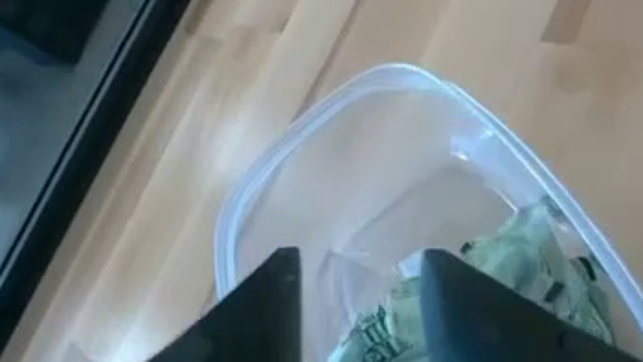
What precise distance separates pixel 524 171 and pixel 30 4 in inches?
95.78

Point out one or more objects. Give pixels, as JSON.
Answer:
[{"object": "wide bin", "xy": [267, 184]}]

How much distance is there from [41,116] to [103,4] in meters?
0.527

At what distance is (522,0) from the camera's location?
21.1 centimetres

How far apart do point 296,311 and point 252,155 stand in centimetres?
18.6

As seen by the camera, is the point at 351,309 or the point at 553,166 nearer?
the point at 553,166

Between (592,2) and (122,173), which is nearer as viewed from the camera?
(592,2)

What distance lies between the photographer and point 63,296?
0.318m

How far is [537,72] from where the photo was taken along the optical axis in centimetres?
19.7

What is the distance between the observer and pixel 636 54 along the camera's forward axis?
0.180m

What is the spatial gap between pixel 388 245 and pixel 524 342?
0.137m

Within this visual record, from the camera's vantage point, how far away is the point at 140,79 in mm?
345

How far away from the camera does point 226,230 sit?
0.189 metres

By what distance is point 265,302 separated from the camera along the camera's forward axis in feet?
0.268

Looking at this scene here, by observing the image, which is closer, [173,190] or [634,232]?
[634,232]

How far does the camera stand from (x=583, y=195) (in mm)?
174

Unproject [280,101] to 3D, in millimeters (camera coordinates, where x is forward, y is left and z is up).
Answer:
(270, 19, 36)

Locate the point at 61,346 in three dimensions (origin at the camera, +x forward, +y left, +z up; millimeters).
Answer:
(303, 134, -85)
